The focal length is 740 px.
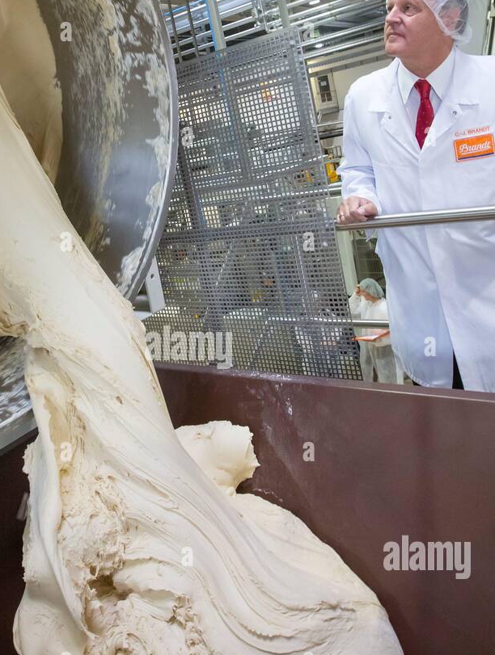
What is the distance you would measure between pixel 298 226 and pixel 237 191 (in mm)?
194

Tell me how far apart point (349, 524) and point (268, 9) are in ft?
9.91

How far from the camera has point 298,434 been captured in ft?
5.07

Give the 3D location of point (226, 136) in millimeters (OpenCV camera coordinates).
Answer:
(-53, -466, 1862)

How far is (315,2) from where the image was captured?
4568mm

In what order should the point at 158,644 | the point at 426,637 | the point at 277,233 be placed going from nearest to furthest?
the point at 158,644
the point at 426,637
the point at 277,233

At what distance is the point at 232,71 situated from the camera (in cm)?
182

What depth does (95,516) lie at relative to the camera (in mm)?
1088

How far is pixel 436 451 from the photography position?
1.34 metres

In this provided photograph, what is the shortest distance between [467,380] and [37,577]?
1255 mm

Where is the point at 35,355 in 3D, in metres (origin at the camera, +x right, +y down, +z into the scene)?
(-0.36, 0.05, 1.24)

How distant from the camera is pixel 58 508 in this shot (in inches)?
42.8

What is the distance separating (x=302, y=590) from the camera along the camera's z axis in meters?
1.21

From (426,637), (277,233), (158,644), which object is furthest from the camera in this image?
(277,233)

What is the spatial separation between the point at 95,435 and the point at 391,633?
0.61 metres

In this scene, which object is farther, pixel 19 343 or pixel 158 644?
pixel 19 343

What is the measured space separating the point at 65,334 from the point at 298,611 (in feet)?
1.95

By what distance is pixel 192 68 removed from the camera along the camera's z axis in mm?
1882

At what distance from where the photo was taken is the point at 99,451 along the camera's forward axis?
1166mm

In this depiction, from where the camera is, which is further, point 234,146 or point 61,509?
point 234,146

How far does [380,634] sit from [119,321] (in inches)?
27.1

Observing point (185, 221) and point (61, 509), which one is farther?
point (185, 221)

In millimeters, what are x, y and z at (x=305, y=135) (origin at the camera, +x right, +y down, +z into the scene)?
(128, -434, 1737)
